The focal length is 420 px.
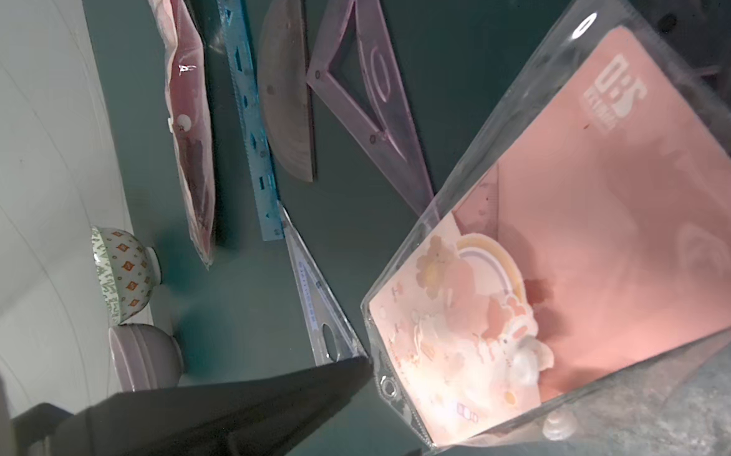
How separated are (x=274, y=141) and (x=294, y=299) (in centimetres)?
10.1

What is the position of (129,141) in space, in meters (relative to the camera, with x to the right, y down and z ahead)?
(-0.302, -0.099, 0.559)

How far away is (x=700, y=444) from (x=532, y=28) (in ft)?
0.444

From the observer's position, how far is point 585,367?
0.450ft

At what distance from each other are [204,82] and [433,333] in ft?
0.884

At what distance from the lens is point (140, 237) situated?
1.984ft

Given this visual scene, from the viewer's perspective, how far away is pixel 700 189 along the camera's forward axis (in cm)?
11.0

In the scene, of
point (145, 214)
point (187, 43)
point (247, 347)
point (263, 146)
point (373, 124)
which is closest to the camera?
point (373, 124)

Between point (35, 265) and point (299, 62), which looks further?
point (35, 265)

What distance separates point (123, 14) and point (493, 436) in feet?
1.762

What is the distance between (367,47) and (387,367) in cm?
15.3

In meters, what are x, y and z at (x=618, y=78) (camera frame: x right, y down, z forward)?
(0.072, -0.039, 0.122)

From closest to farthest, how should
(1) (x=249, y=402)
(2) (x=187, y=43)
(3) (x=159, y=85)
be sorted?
(1) (x=249, y=402) → (2) (x=187, y=43) → (3) (x=159, y=85)

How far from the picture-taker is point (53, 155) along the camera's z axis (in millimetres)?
592

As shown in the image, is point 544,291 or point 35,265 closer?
point 544,291

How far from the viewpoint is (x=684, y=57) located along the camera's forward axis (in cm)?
11.6

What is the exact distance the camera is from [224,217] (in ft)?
1.201

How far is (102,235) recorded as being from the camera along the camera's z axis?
1.681ft

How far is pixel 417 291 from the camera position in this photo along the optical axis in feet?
0.616

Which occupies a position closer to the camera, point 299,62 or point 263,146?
point 299,62

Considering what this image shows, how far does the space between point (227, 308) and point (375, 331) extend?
0.707 feet

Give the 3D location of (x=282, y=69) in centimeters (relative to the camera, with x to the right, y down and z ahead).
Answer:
(-4.9, -8.7, 26.5)

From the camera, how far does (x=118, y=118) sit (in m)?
0.580
